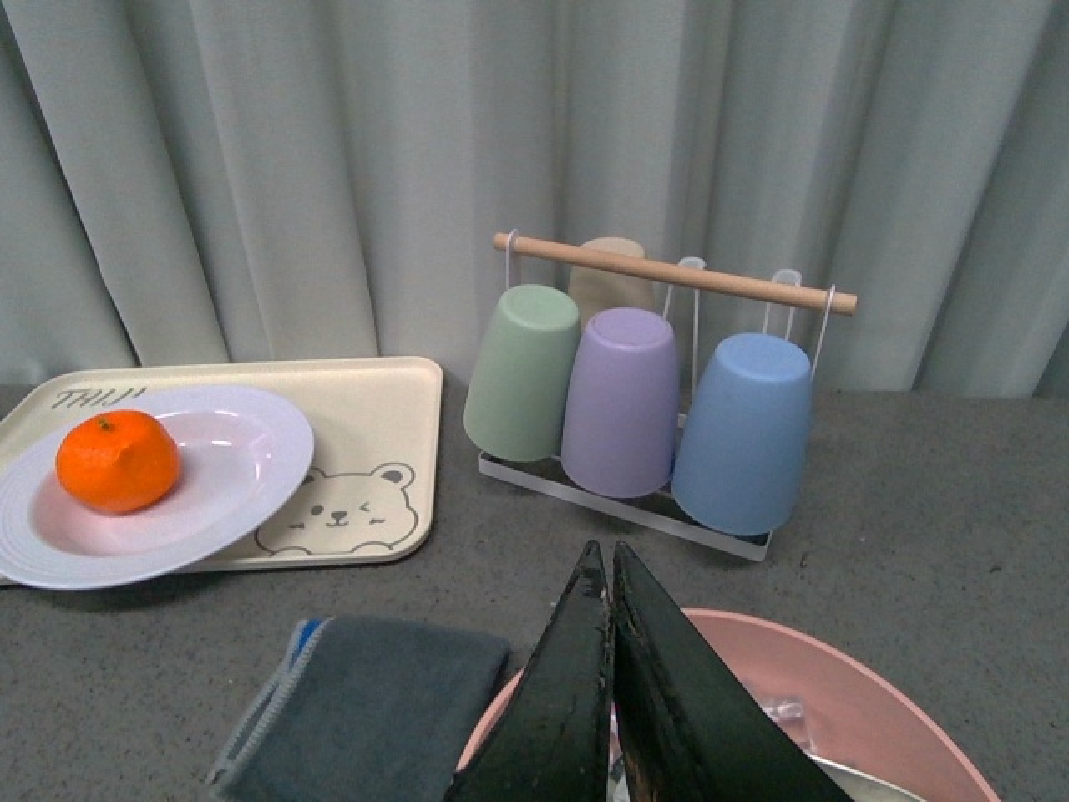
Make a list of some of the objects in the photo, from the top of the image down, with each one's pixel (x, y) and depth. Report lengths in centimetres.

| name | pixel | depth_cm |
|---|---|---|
| beige cup | [593, 291] | 49.9 |
| green cup | [521, 375] | 43.2 |
| purple cup | [622, 408] | 40.5 |
| white plate | [244, 451] | 55.1 |
| orange fruit | [112, 461] | 46.4 |
| blue cup | [740, 463] | 38.4 |
| cream bear tray | [368, 495] | 51.7 |
| cup drying rack | [660, 512] | 48.5 |
| dark gray cloth | [359, 709] | 35.1 |
| pink bowl | [856, 719] | 27.7 |

